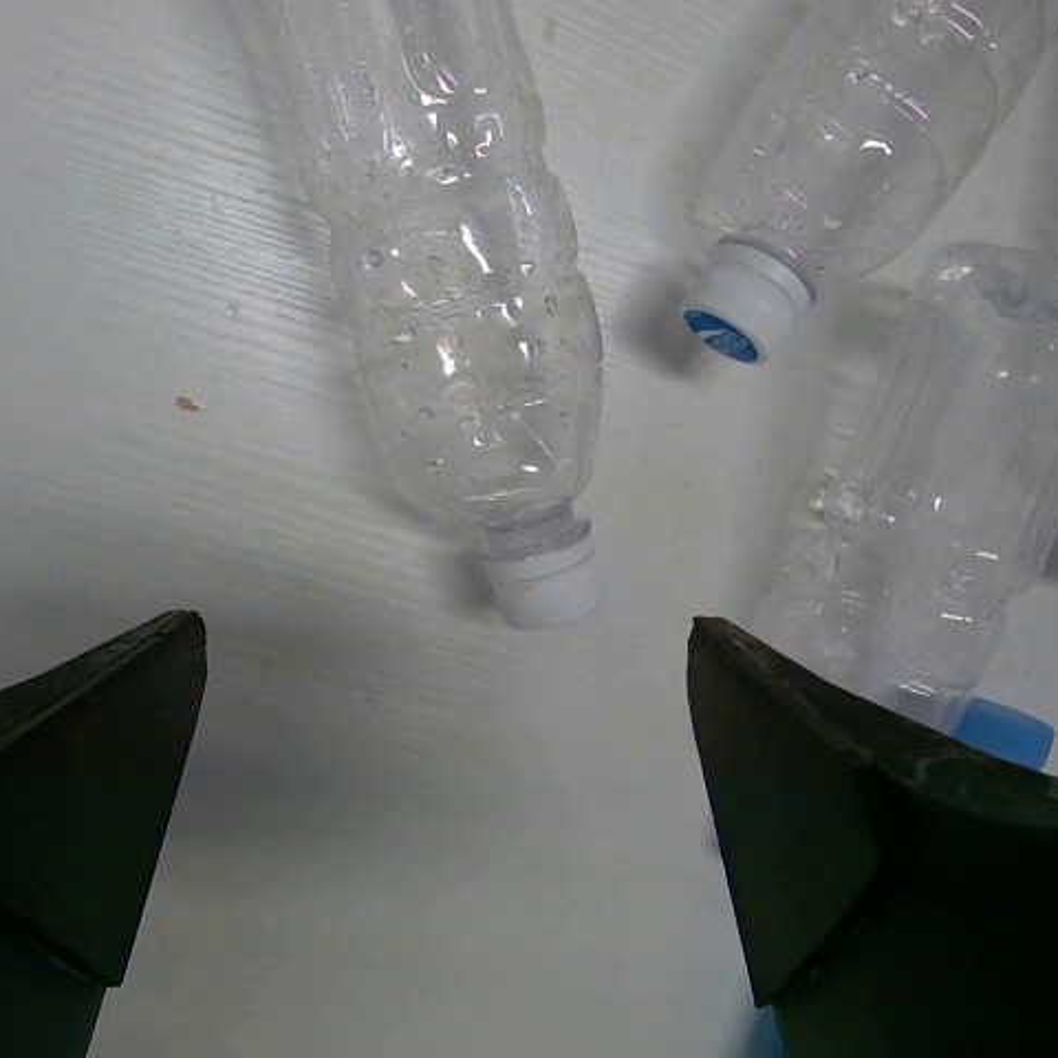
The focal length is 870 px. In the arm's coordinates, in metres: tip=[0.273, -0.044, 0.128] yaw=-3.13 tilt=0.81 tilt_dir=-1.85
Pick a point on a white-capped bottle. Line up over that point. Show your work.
White-capped bottle: at (457, 287)
Going straight down, the gripper lands at: (345, 547)
Offset right in the picture ≈ 0.019 m
Offset up in the picture ≈ 0.069 m
Picture right, in the arm's axes = (cos(yaw), sin(yaw)) = (cos(-3.13), sin(-3.13)) = (-1.000, -0.012)
Picture up, in the arm's axes = (-sin(yaw), cos(yaw)) = (0.012, -1.000)
Move = offset right · picture right + offset up · picture up = 0.019 · (-1.000, -0.012) + 0.069 · (0.012, -1.000) = (-0.018, -0.069) m
New position = tip + move = (0.273, -0.044) + (-0.018, -0.069) = (0.255, -0.113) m
Distance to move = √((-0.018)² + (-0.069)²) = 0.071 m
Lined up to begin with (within 0.02 m)? 0.071 ≥ 0.02, so no
